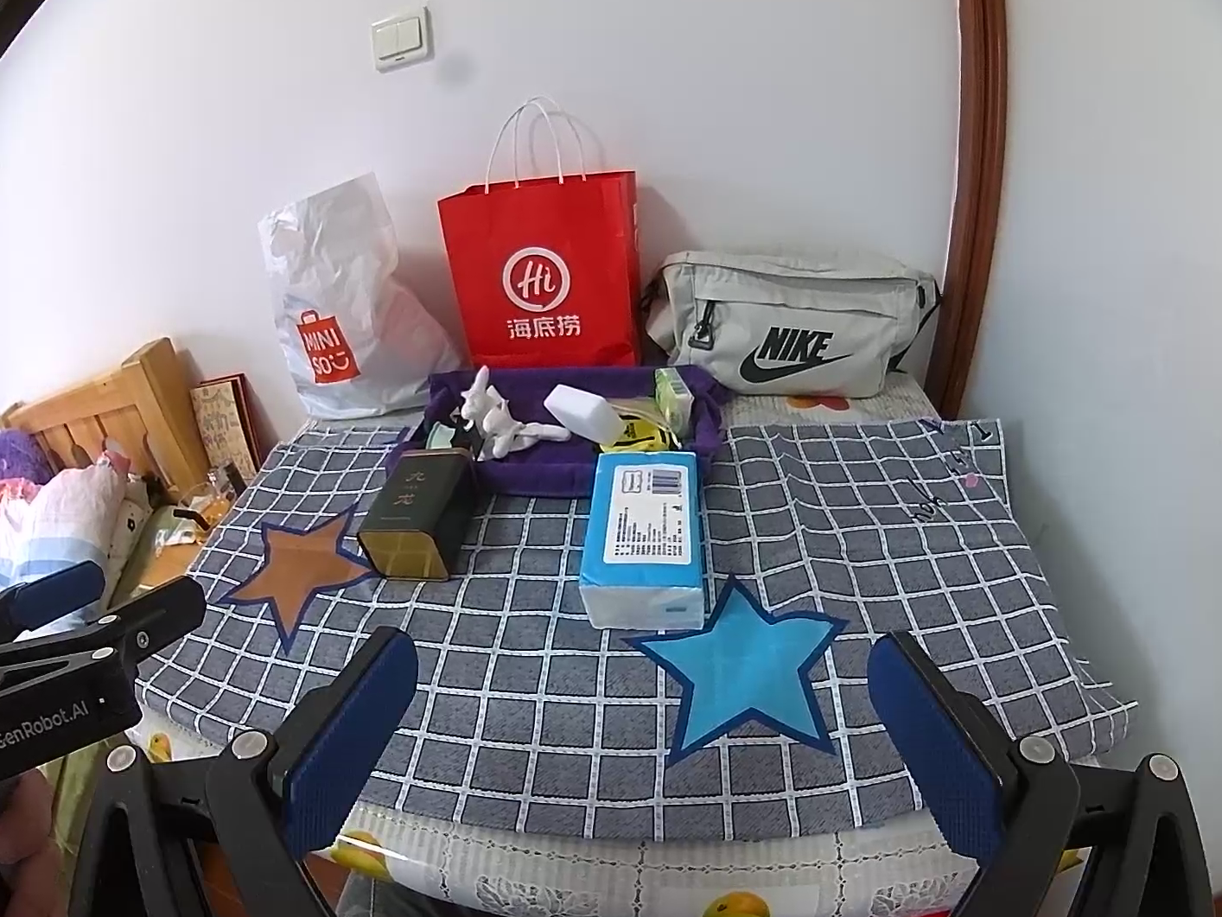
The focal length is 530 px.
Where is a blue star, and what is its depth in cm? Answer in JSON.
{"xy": [745, 665], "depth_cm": 36.8}
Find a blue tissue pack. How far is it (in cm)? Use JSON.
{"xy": [644, 556], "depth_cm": 39.0}
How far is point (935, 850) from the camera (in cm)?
24.3
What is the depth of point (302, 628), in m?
0.396
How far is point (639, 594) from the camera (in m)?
0.376
